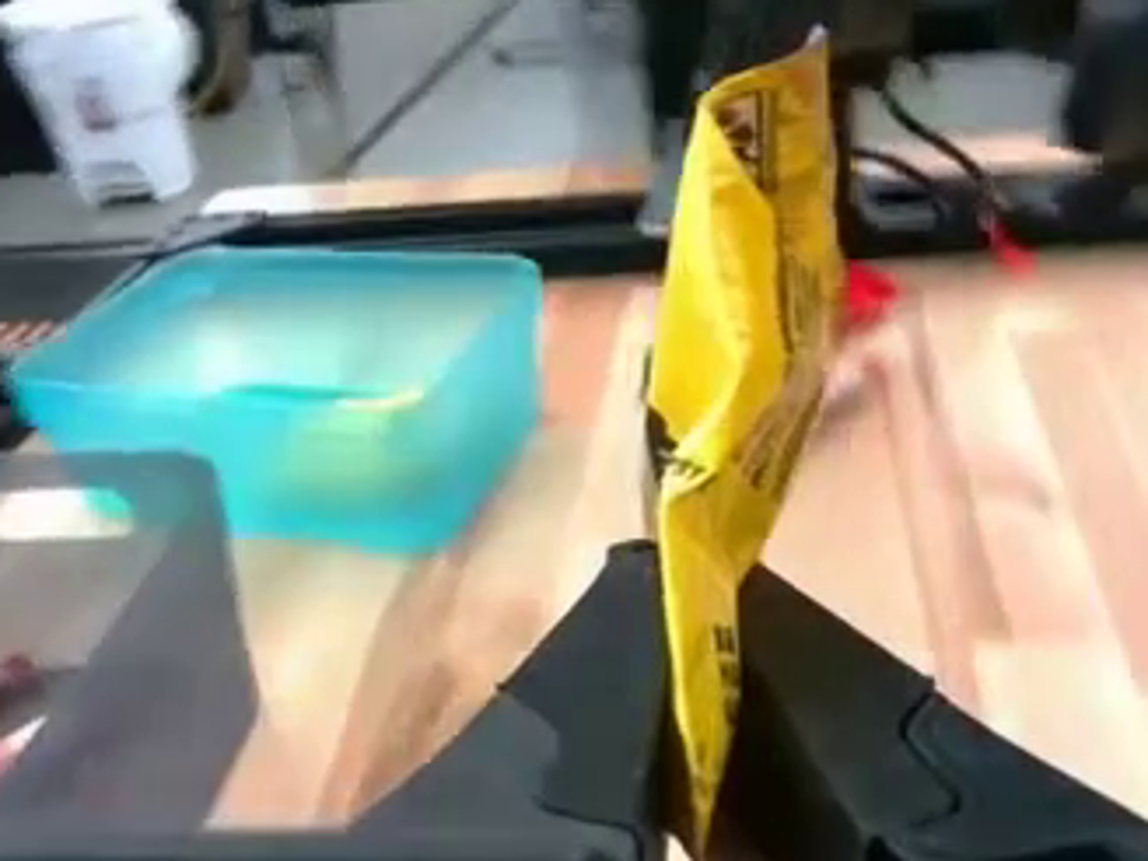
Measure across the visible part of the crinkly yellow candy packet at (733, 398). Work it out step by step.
Physical size ≈ 4.8 cm
Endpoints: (675, 738), (793, 55)
Size in pixels = √((793 - 675)² + (738 - 55)²) = 693 px
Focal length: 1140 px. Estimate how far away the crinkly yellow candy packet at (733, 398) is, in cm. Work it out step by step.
Distance = focal length · physical size / size in pixels = 1140 · 4.8 / 693 = 7.9 cm
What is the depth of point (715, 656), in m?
0.076
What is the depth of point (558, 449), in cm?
46.3
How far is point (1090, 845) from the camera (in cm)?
3.8
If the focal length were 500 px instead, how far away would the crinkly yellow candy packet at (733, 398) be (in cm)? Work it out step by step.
Distance = focal length · physical size / size in pixels = 500 · 4.8 / 693 = 3.5 cm
